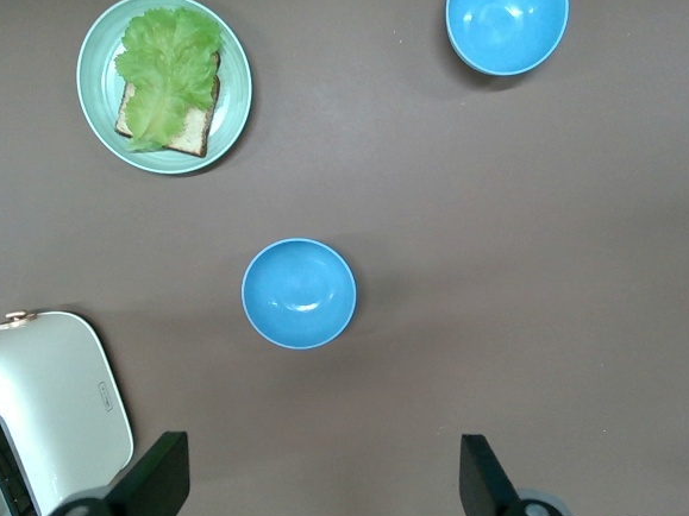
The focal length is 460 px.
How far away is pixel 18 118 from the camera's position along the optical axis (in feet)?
1.877

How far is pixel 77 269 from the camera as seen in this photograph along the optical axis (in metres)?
0.599

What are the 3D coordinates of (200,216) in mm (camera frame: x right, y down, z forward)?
(-182, -52, 589)

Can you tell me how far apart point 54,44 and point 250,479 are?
2.004ft

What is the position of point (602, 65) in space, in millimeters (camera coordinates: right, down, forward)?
(318, -237, 561)

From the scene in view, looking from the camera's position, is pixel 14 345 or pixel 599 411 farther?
pixel 599 411

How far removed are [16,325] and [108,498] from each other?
54.6 centimetres

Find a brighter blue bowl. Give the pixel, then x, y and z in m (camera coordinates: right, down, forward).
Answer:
(507, 20), at (0.195, -0.283, 0.549)

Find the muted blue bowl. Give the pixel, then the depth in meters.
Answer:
(299, 294), 0.592 meters

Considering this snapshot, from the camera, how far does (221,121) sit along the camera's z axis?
566 millimetres

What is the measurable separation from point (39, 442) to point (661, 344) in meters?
0.759

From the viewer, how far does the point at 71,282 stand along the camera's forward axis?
1.971 feet

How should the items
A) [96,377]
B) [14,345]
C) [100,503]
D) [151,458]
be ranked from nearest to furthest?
[100,503] < [151,458] < [14,345] < [96,377]

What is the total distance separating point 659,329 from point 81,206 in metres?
0.777

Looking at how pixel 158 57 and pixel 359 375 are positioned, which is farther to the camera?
pixel 359 375

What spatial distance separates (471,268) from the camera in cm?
59.8

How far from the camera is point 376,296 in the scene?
23.76 inches

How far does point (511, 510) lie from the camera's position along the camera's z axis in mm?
105

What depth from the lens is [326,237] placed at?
59.3 centimetres
